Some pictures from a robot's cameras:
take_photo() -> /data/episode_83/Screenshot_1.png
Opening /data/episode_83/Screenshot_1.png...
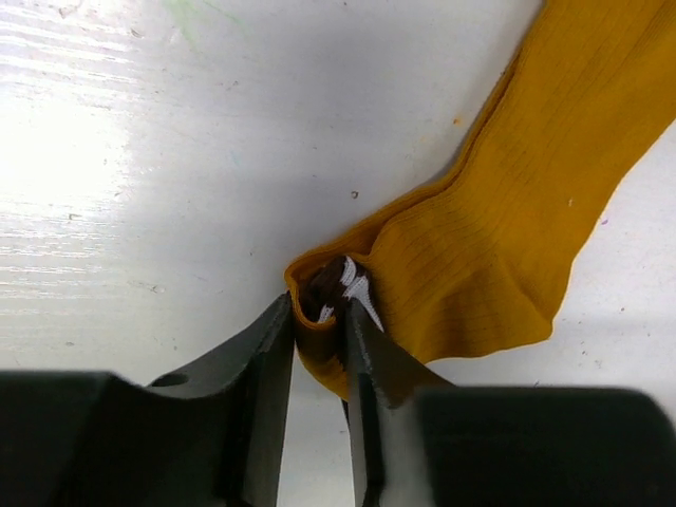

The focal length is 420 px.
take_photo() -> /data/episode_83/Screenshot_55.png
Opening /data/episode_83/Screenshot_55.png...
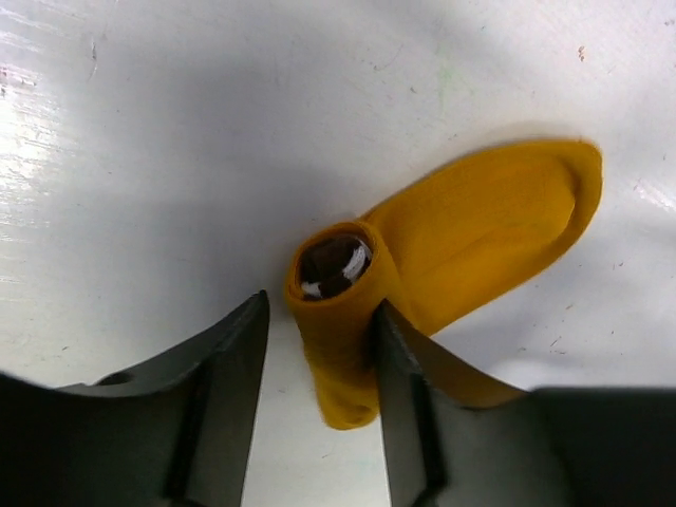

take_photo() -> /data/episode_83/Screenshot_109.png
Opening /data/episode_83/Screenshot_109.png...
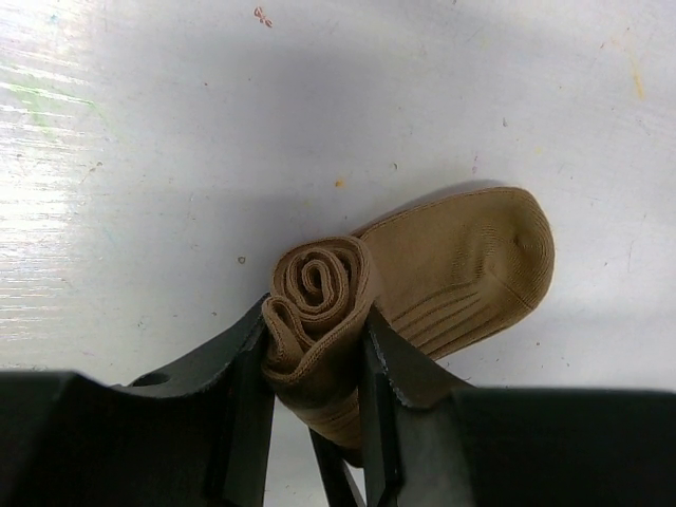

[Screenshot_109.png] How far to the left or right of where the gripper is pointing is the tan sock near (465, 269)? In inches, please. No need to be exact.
2 right

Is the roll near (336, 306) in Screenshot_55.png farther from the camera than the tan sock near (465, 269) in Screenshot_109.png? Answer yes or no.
No

